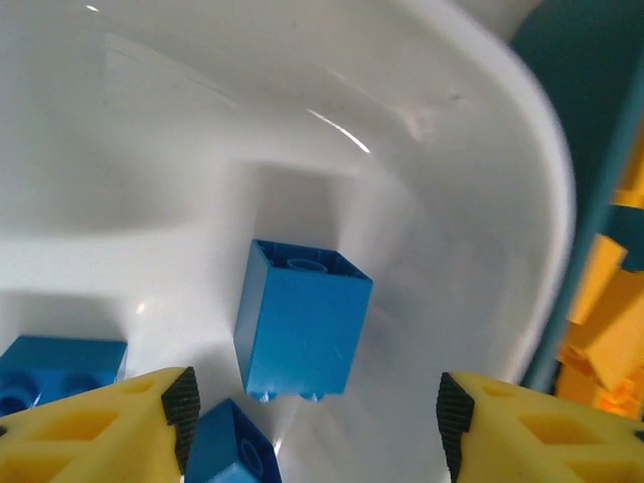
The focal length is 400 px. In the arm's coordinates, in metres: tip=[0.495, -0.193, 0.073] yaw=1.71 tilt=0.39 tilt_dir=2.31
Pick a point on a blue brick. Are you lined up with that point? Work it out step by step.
Blue brick: pixel (302, 322)
Going straight down, the gripper lands at: (293, 345)
Error right in the picture ≈ 0.002 m
Error up in the picture ≈ 0.007 m
Picture right, in the arm's axes = (cos(yaw), sin(yaw)) = (cos(1.71), sin(1.71)) = (-0.139, 0.990)
Picture up, in the arm's axes = (-sin(yaw), cos(yaw)) = (-0.990, -0.139)
Move = error right × picture right + error up × picture up = 0.002 × (-0.139, 0.990) + 0.007 × (-0.990, -0.139) = (-0.007, 0.001) m
Goal = tip + move = (0.495, -0.193) + (-0.007, 0.001) = (0.488, -0.192) m
Length of the move = √((-0.007)² + 0.001²) = 0.007 m
Lined up (within 0.02 m)? 0.007 < 0.02, so yes
